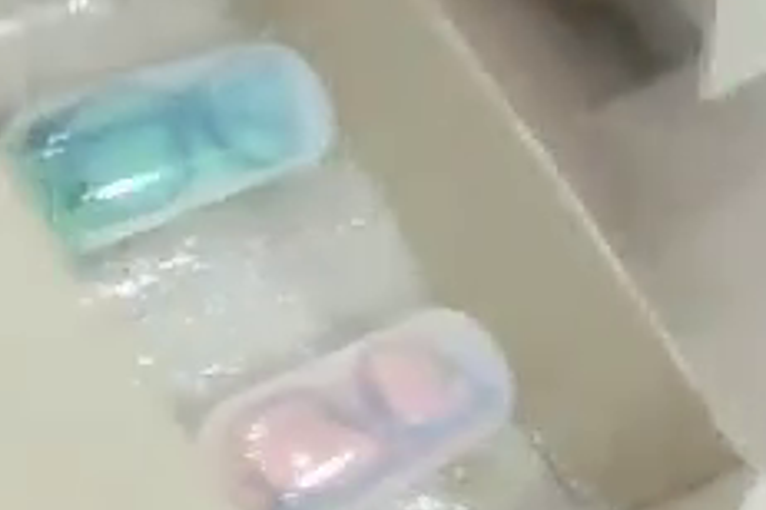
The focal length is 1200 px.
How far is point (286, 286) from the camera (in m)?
0.509
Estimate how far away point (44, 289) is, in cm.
32.0
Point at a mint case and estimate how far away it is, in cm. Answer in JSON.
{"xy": [170, 147], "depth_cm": 46.0}
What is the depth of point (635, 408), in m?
0.540
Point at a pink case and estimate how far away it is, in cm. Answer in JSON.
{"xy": [349, 425], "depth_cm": 49.5}
